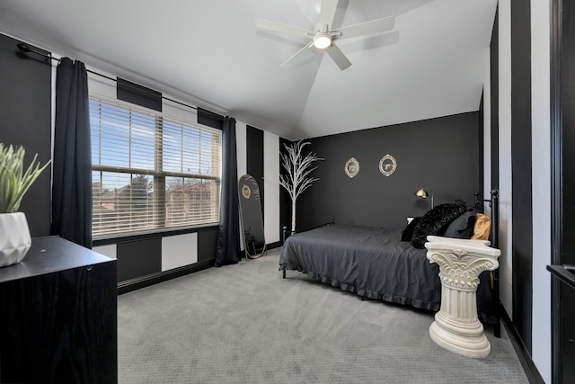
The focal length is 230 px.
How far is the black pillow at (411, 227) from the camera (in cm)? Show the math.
Opposite edges: (415, 217), (404, 241)
True span: about 34.3 cm
Apparent span = sqrt((415 - 404)^2 + (241 - 217)^2) = 26 px
Distance from the camera = focal length * true span / apparent span = 230 * 34.3 / 26 = 303.4 cm
